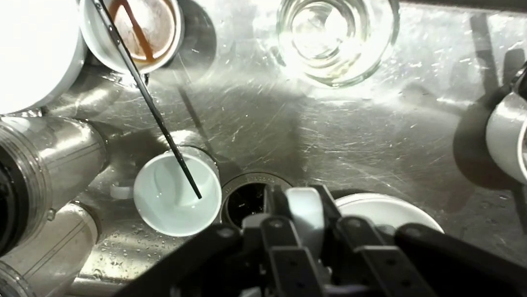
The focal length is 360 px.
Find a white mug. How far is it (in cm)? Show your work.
Location: (176, 213)
Opposite edges: (137, 208), (219, 179)
Size in the image = √((219 - 137)² + (208 - 179)²) = 87 px
True size ≈ 8.9 cm
Distance from the camera = focal length · true size / size in the image = 360 · 8.9 / 87 = 36.8 cm
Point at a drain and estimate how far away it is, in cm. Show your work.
Location: (243, 190)
Opposite edges: (221, 213), (276, 176)
Size in the image = √((276 - 221)² + (213 - 176)²) = 66 px
True size ≈ 8.1 cm
Distance from the camera = focal length · true size / size in the image = 360 · 8.1 / 66 = 44.2 cm
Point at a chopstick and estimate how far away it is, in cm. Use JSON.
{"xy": [130, 66], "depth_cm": 31.6}
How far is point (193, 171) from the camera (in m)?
0.357
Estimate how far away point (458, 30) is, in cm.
36.2
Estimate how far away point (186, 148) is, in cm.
39.6
